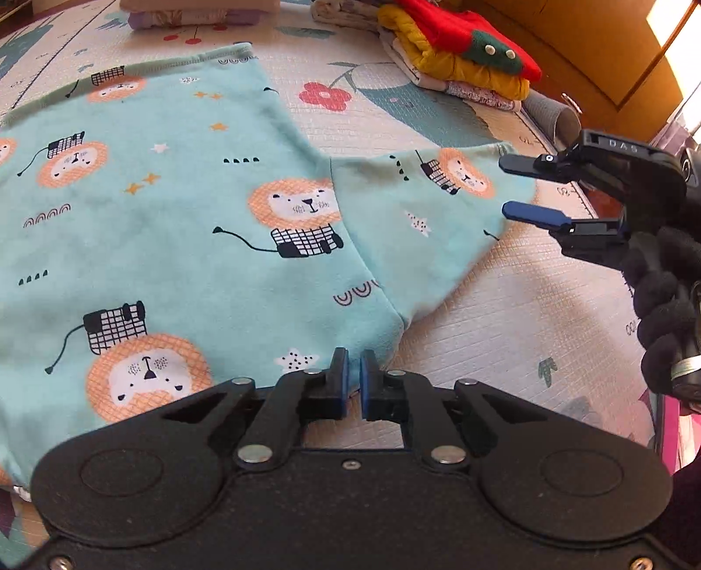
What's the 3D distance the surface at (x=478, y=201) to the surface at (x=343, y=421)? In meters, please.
Around 0.211 meters.
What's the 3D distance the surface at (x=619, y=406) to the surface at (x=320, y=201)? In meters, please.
Around 0.324 meters.
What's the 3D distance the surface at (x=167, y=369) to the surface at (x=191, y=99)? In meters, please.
Around 0.240 meters.
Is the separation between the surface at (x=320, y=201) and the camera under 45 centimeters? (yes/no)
Yes.
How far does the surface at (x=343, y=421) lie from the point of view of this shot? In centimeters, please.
Around 15.5 centimeters.
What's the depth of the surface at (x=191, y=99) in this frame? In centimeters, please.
Around 23.8 centimeters.
